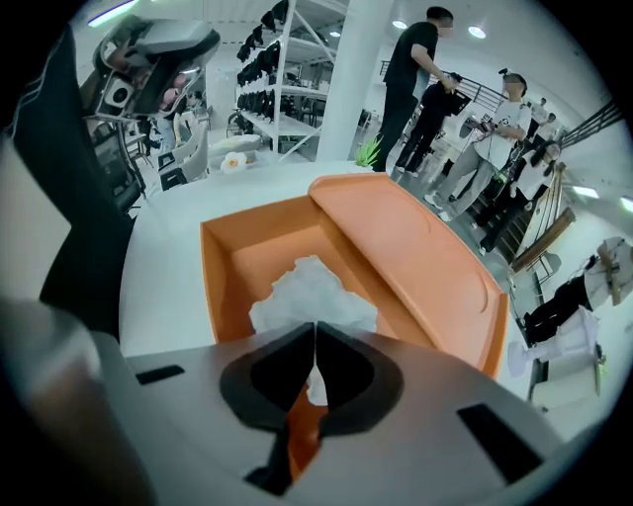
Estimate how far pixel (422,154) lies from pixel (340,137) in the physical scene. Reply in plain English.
It's about 62.7 inches.
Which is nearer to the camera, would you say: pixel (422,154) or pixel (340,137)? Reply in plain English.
Pixel (340,137) sits closer.
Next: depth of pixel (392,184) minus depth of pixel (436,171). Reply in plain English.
Close to -66.1 inches.
